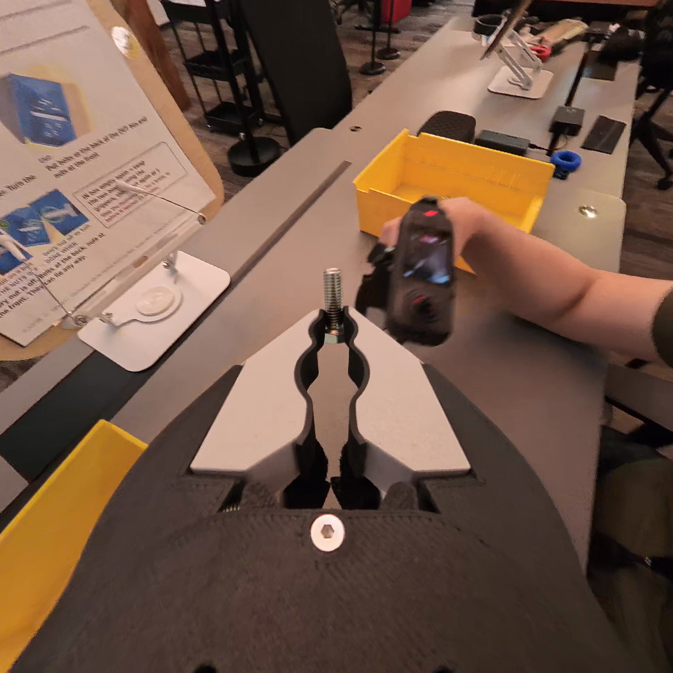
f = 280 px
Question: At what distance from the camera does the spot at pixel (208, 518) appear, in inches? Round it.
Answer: Around 2 in.

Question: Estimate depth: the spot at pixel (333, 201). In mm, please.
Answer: Maybe 627 mm.

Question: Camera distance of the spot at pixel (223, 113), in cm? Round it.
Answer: 222 cm or so.

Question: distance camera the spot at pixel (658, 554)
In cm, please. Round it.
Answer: Around 31 cm.

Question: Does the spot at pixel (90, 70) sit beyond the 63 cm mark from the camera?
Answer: no

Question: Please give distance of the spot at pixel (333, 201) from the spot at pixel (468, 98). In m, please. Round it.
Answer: I'd say 0.70 m.

